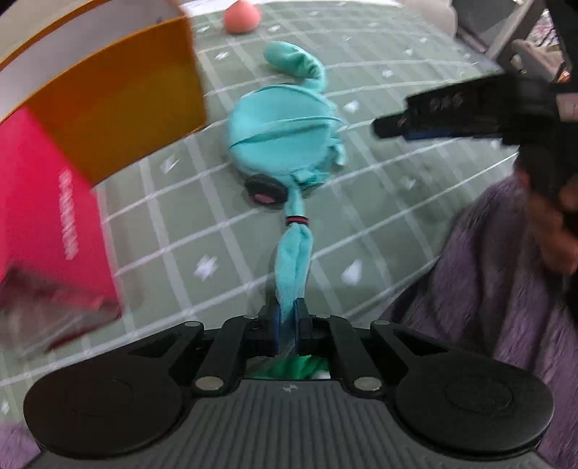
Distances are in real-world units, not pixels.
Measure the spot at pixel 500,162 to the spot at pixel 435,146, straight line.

12 cm

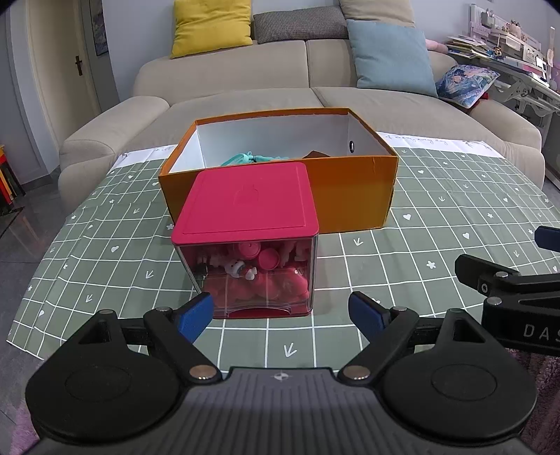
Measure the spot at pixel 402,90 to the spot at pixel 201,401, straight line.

135 cm

